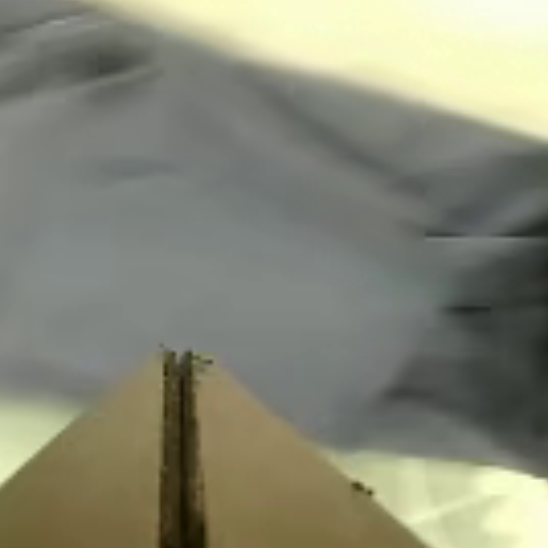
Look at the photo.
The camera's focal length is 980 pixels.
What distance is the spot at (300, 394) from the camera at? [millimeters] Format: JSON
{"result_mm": 436}
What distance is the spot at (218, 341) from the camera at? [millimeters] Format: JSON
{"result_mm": 419}
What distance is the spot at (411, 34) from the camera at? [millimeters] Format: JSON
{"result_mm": 461}
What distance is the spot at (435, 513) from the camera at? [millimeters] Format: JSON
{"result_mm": 466}
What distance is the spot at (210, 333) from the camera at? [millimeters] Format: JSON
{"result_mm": 417}
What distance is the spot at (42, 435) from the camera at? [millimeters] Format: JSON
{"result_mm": 385}
